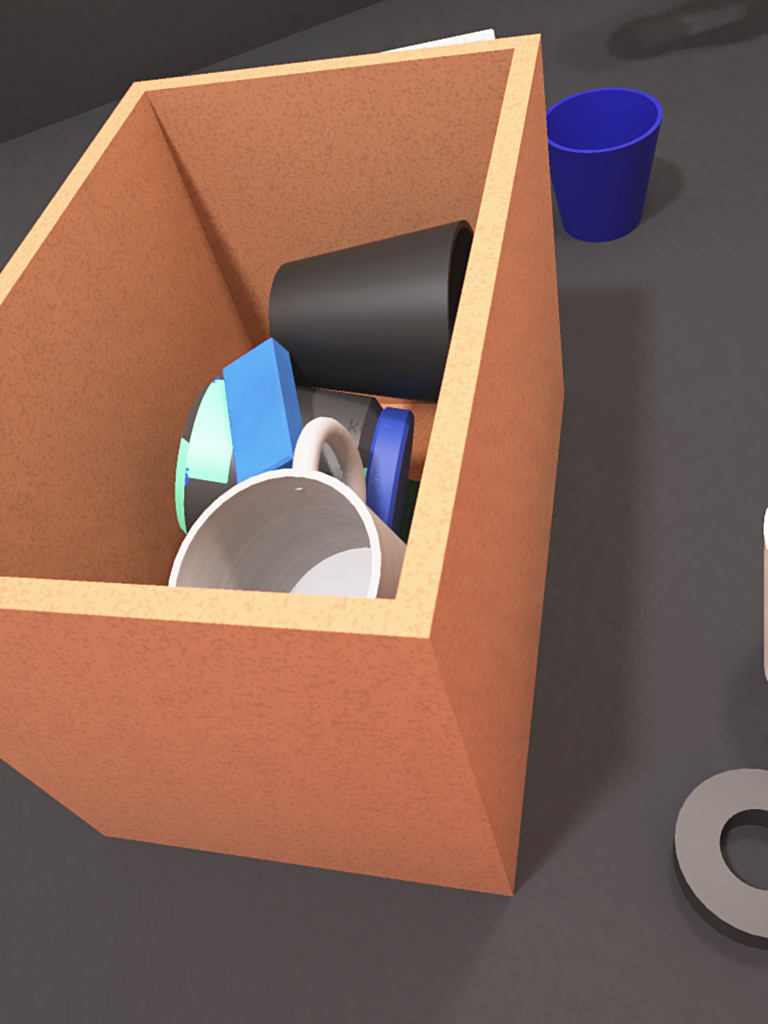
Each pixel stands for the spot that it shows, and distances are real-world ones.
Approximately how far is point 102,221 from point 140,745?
0.770 ft

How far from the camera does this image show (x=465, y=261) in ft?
1.407

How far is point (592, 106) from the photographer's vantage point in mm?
625

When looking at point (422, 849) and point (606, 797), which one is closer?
point (422, 849)

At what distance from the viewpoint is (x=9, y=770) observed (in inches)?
18.41

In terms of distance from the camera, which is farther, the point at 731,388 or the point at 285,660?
the point at 731,388

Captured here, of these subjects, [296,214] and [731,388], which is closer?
[296,214]

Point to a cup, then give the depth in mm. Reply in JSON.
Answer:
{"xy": [602, 176], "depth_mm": 587}

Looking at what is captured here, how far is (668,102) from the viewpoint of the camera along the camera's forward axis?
73.2cm

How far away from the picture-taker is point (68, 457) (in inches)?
15.03

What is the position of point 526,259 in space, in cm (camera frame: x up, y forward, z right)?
(10.3, 36.1, 5.8)

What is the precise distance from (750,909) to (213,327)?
38.9cm

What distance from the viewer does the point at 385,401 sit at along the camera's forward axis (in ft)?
1.883

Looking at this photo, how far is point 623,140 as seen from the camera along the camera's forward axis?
0.633 m

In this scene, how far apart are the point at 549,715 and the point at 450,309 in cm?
20.5

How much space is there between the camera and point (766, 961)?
34.5 centimetres

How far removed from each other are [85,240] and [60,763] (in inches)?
8.75

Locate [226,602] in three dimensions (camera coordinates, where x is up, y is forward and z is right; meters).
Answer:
(-0.023, 0.229, -0.041)
